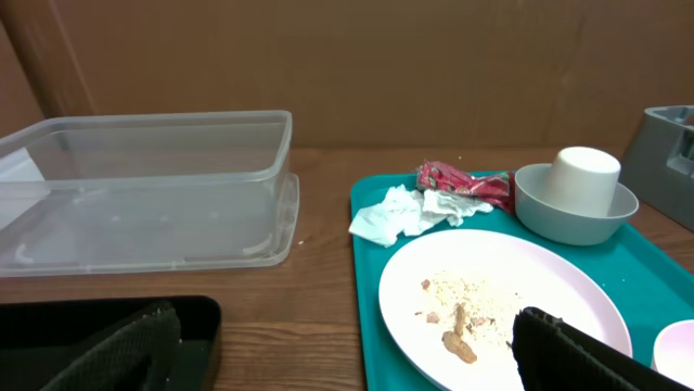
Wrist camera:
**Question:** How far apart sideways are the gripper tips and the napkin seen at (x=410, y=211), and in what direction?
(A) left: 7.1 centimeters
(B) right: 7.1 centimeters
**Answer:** B

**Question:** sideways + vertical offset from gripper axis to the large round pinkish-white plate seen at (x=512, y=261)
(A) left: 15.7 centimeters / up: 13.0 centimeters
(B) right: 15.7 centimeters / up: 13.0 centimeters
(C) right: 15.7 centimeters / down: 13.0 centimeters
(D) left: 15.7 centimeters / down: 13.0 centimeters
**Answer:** C

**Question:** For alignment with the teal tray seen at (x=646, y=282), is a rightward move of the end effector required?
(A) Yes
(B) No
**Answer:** A

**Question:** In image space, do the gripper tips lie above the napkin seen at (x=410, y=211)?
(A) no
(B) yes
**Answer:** A

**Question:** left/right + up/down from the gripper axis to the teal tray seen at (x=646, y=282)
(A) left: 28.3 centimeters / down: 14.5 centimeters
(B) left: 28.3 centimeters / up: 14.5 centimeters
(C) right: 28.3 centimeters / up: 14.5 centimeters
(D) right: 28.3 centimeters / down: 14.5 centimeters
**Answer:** D

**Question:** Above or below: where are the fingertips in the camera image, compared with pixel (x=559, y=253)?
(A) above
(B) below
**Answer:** B

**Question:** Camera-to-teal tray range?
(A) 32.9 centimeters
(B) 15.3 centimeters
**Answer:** A

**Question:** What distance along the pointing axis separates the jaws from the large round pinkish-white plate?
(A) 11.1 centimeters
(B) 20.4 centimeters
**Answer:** B

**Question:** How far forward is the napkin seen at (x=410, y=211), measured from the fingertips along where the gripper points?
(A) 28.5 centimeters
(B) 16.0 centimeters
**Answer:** A

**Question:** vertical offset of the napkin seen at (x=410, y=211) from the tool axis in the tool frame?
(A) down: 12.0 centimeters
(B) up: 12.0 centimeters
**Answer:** A

